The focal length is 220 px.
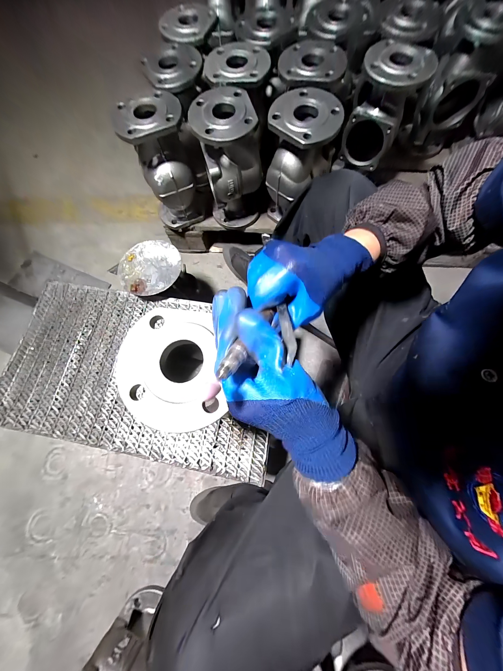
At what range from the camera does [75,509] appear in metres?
0.647

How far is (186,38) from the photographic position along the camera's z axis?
1.730 ft

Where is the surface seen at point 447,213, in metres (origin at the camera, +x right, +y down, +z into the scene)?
(0.219, -0.136, 0.249)

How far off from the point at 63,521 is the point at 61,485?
0.305ft

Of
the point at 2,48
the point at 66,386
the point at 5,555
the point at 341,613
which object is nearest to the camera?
the point at 341,613

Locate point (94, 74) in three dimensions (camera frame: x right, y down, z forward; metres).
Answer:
(-0.575, -0.958, 0.814)

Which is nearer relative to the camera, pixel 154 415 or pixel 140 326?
pixel 154 415

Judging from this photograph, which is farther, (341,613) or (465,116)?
(465,116)

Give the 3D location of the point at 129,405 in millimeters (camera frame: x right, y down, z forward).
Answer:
(-142, 82, 258)

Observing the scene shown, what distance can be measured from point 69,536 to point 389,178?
60.51 inches

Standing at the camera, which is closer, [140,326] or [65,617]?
[140,326]

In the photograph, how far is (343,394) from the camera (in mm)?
478

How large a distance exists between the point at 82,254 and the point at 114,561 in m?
1.012

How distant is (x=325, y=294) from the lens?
9.26 inches

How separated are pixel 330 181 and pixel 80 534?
1068mm

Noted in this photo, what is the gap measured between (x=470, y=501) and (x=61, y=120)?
5.228 feet

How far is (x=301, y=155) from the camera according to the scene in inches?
19.71

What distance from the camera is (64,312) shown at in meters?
0.612

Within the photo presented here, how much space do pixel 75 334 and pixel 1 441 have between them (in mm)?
486

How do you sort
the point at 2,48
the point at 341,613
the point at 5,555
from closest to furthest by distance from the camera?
the point at 341,613, the point at 5,555, the point at 2,48

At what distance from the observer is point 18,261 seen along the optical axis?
916mm

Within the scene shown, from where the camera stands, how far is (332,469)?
179 mm

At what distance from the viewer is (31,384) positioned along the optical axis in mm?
553
